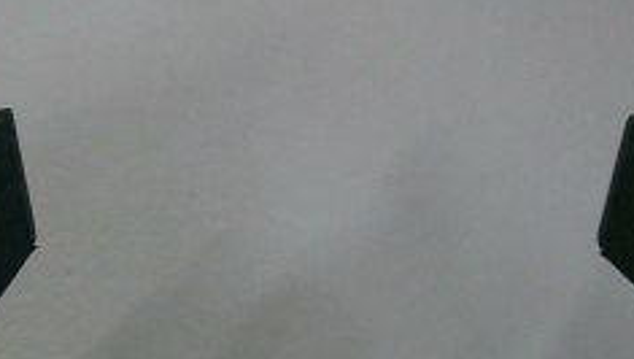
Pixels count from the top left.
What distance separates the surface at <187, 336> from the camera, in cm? Roughly 12.9 cm.
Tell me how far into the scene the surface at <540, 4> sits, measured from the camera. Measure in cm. Somewhere near 19.7 cm.
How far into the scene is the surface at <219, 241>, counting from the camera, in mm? Roughly 141 mm.
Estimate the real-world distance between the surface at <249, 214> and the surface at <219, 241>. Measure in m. I'd say 0.010 m.
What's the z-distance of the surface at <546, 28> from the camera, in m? Approximately 0.191 m.
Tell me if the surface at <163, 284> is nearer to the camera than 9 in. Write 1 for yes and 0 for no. 1
